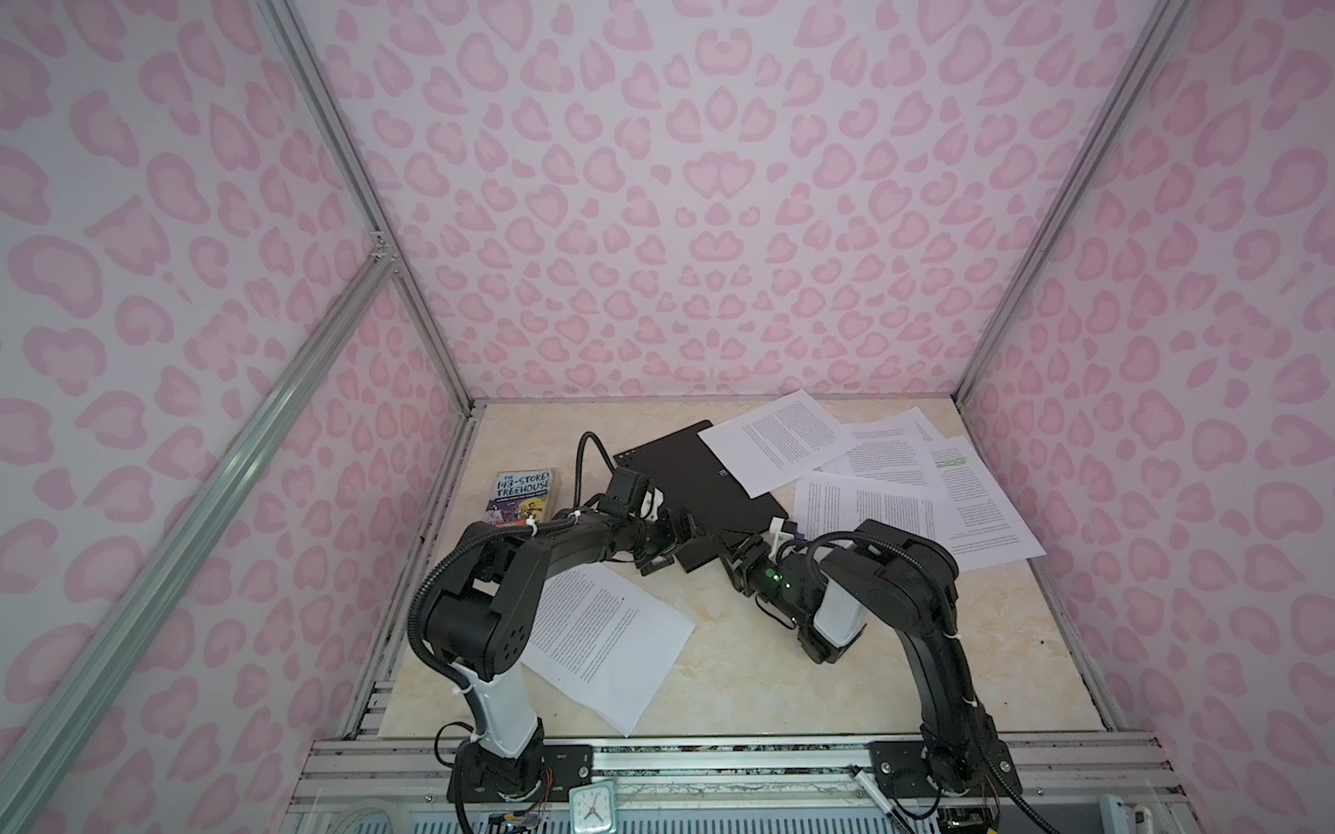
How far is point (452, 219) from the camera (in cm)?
93.4
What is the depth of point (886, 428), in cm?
117.7
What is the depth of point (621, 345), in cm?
115.5
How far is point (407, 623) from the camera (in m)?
0.45
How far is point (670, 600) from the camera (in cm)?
92.3
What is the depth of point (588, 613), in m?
0.91
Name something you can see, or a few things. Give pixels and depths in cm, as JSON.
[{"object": "aluminium base rail", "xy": [370, 780], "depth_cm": 76.1}, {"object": "white sheet green header", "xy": [982, 513], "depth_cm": 103.0}, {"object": "aluminium diagonal frame bar", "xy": [207, 492], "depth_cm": 59.5}]
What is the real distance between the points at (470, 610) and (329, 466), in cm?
50.9
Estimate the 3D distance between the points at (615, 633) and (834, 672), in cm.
36.5
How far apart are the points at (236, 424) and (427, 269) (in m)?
0.47
